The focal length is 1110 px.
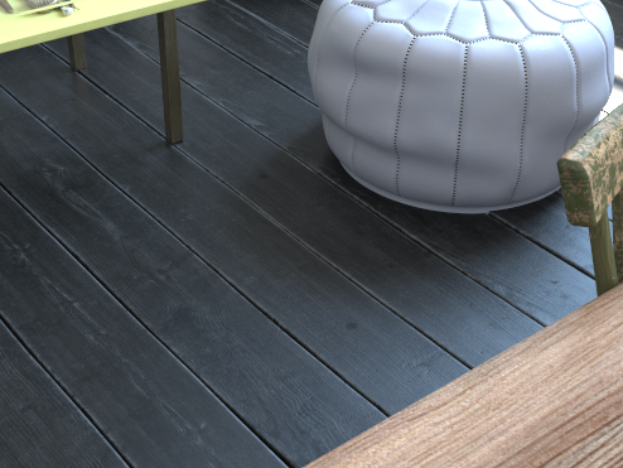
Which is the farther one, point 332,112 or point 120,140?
point 120,140

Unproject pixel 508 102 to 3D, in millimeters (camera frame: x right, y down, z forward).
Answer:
(354, -235, 1965)

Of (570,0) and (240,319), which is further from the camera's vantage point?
(570,0)

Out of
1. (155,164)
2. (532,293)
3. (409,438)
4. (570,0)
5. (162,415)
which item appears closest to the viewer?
(409,438)

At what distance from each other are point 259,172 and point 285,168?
0.06 metres

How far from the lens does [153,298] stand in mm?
1928

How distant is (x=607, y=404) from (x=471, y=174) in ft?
4.60

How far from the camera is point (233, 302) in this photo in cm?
192

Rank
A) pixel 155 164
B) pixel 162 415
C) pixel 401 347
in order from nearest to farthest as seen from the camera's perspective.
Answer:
pixel 162 415, pixel 401 347, pixel 155 164

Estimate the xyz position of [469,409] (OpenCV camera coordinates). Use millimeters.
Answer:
(95, 105, 664)

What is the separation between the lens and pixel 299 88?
2.57m

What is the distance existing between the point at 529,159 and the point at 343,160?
1.25ft

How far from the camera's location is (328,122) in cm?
225

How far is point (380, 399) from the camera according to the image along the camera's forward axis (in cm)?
172

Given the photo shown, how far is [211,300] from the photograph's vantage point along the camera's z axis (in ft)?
6.31

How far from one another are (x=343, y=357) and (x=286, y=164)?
611mm

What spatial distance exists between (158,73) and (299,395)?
1.15 m

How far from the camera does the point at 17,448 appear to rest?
1.64 m

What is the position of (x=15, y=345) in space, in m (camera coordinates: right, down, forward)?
(-0.47, 0.18, 1.83)

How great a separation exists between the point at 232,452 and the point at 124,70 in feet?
4.18

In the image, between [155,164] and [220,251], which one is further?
[155,164]

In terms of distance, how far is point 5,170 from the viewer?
227cm

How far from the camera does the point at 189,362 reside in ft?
5.87
